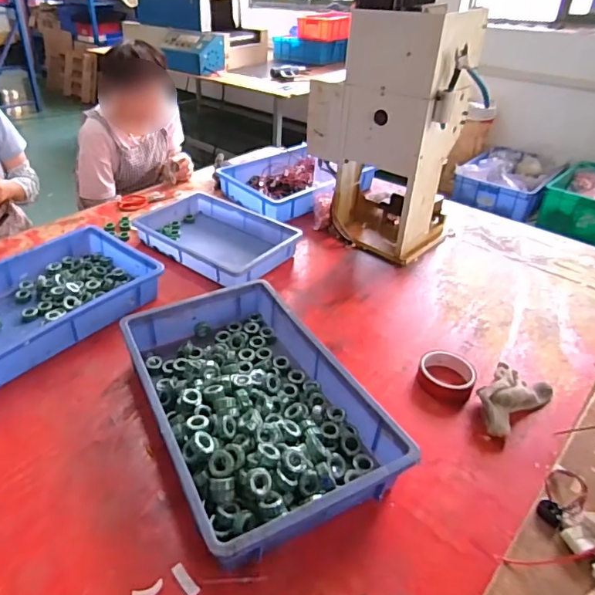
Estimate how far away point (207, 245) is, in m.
1.168
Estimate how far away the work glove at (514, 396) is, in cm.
73.4
